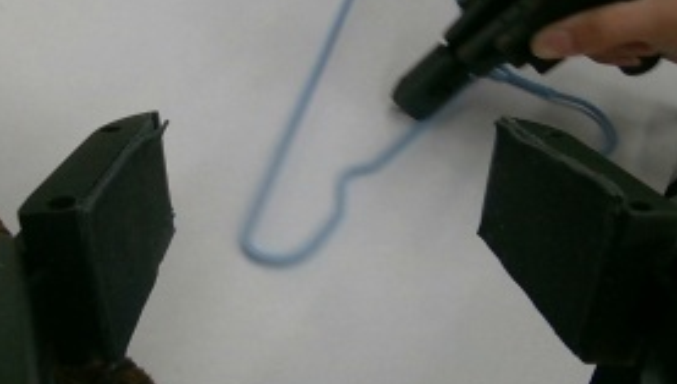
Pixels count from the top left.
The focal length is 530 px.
**How far is point (438,363) from where the picture was taken in mm? Tell me briefly.**
Close to 241 millimeters.

**Looking at this photo, is point (296,196) or point (50,253) farther from where the picture was taken? Tell me briefly.**
It's point (296,196).

**Next: depth of point (353,64) minus depth of point (301,343). (in mm) Tell me briefly.**
Roughly 106 millimeters.

**For the log: distance between point (301,343) and point (414,297) in mm? Tell me briefly.**
Approximately 62 millimeters.

**Range to point (548,37) in mm? Tell me briefly.**
Point (548,37) sits about 273 millimeters away.

